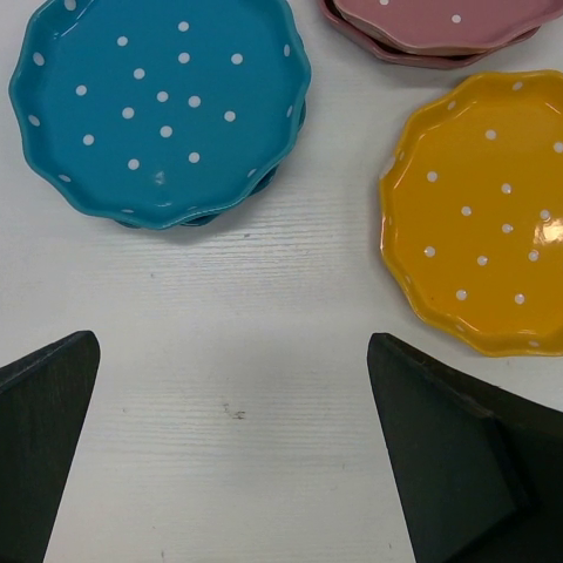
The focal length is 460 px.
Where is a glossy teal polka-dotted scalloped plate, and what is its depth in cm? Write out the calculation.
Position in the image: (158, 110)
Edge pixels: (17, 114), (303, 114)
Apparent span = 303 − 17 = 286 px
Physical span ≈ 18.6 cm
Depth = focal length × physical span / apparent span = 460 × 18.6 / 286 = 29.9 cm
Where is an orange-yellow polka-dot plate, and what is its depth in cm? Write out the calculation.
Position in the image: (506, 184)
Edge pixels: (505, 74), (505, 354)
Apparent span = 354 − 74 = 280 px
Physical span ≈ 18.9 cm
Depth = focal length × physical span / apparent span = 460 × 18.9 / 280 = 31.1 cm
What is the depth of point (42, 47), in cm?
30.8
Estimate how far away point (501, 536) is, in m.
0.074
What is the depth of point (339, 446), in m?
0.329
